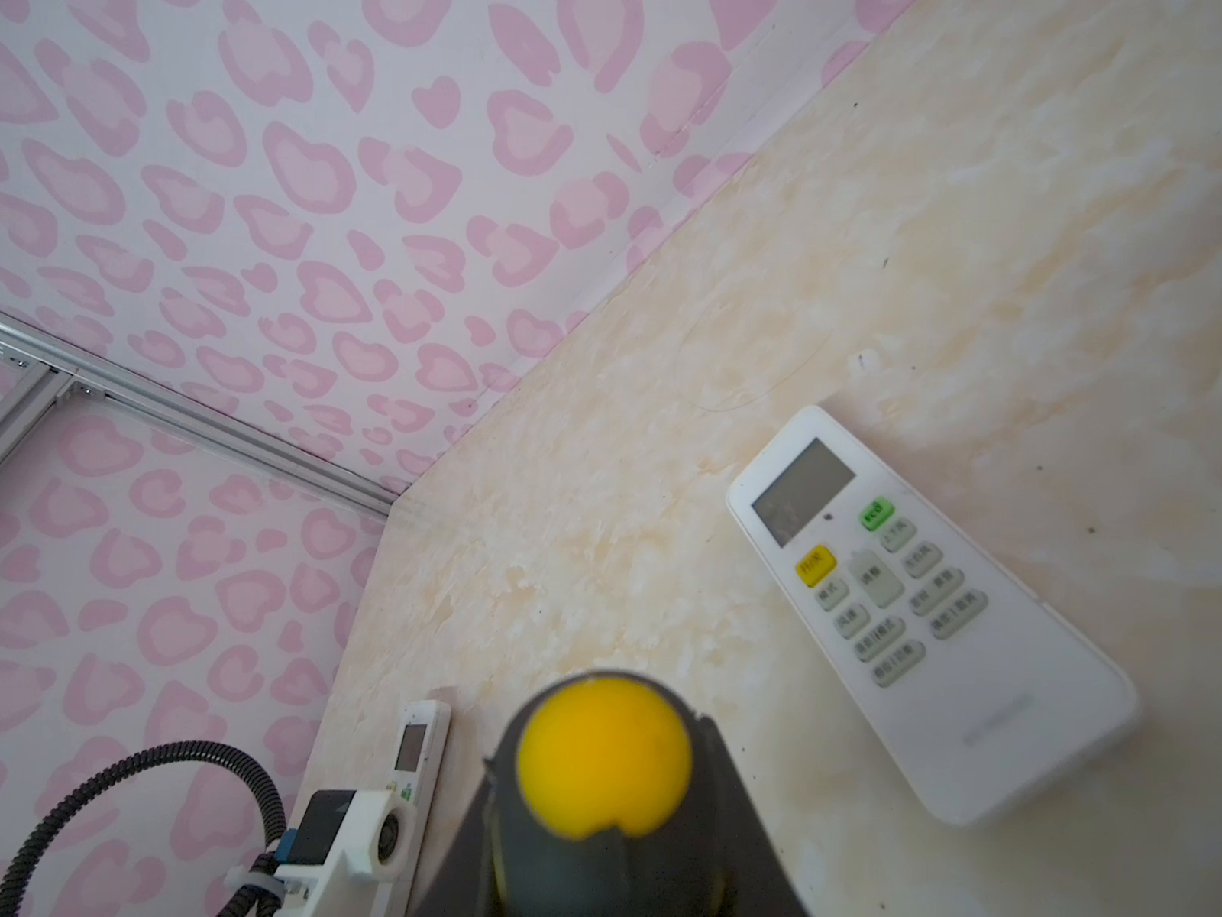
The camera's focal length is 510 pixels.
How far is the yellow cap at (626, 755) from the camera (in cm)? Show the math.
Real size ≈ 2.2 cm
Edge pixels: (516, 761), (691, 753)
Size in pixels = √((691 - 516)² + (761 - 753)²) = 175 px
Distance from the camera = focal length · real size / size in pixels = 510 · 2.2 / 175 = 6.4 cm
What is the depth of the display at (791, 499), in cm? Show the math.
Real size ≈ 3.6 cm
Edge pixels: (766, 525), (835, 456)
Size in pixels = √((835 - 766)² + (525 - 456)²) = 98 px
Distance from the camera = focal length · real size / size in pixels = 510 · 3.6 / 98 = 18.7 cm
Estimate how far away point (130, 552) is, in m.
0.592
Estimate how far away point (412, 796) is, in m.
0.329
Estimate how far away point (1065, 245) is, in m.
0.176
